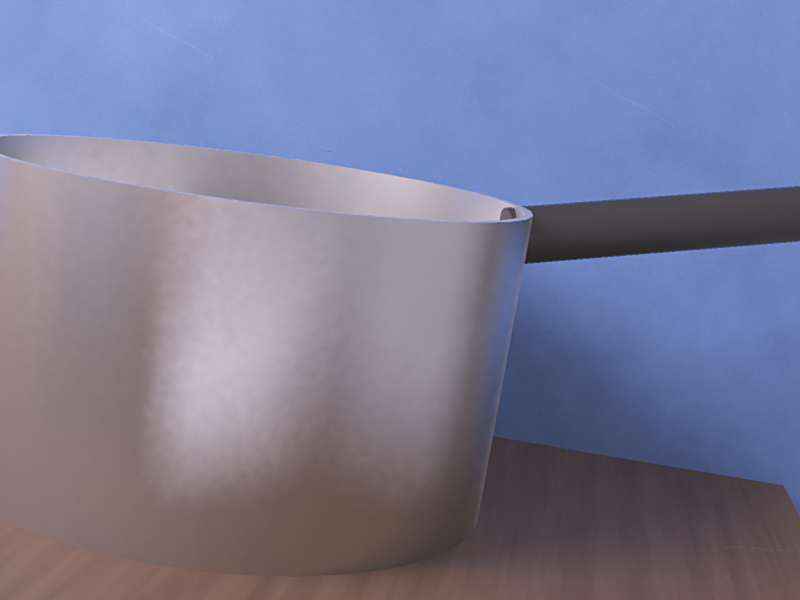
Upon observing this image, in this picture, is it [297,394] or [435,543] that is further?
[435,543]

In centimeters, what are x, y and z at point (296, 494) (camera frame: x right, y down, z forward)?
(-3.2, 6.0, 43.2)

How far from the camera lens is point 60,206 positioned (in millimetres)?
425

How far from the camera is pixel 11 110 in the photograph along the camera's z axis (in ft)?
2.151

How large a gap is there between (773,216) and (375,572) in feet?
0.698

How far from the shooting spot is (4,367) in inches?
17.58

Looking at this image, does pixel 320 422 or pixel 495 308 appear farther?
pixel 495 308

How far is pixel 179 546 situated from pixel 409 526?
0.076 metres

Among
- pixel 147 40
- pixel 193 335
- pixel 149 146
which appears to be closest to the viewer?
pixel 193 335

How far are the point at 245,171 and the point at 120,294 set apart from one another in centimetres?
19.2

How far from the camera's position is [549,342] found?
25.10 inches

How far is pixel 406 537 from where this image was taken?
0.459 metres

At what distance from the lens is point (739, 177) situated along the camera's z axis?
61.6 cm

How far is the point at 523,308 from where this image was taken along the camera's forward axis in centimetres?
63.7

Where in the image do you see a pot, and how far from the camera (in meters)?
[276,346], 0.420 meters

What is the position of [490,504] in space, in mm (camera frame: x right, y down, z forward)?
(35, 79, 542)

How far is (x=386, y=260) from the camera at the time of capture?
0.426 meters

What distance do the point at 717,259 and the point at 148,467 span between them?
30.1cm
